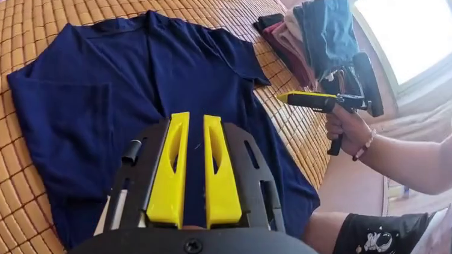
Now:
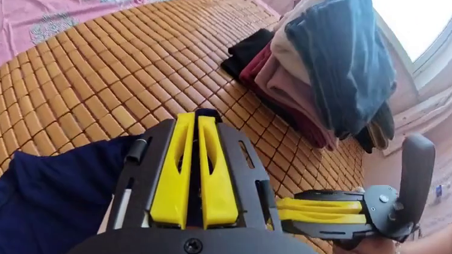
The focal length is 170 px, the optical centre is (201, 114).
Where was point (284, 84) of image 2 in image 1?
[288, 37]
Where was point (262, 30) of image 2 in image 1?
[279, 14]
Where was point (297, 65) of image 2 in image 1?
[296, 29]
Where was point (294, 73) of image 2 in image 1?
[294, 34]
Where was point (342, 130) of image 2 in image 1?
[319, 70]
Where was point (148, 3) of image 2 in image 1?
out of view
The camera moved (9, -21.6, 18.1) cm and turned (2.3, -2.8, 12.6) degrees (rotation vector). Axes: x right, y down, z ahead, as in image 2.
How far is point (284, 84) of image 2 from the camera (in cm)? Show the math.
Match in image 1: (288, 37)
Lens distortion: too large to triangulate
Depth by eye ≈ 25.5 cm
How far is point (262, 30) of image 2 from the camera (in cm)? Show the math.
Match in image 1: (279, 14)
Lens distortion: too large to triangulate
Depth by eye ≈ 35.3 cm
